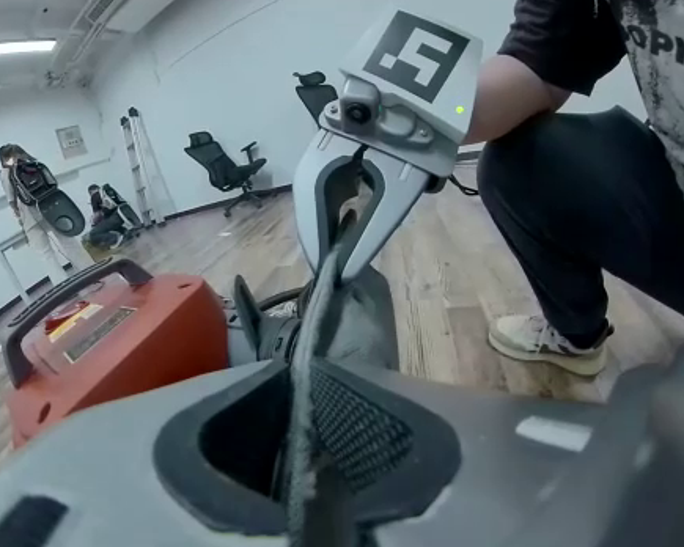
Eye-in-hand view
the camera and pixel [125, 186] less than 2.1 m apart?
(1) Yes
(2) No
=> 2
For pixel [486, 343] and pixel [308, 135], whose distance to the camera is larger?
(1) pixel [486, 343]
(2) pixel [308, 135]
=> 2
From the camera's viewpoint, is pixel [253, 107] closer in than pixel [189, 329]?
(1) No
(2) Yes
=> 1
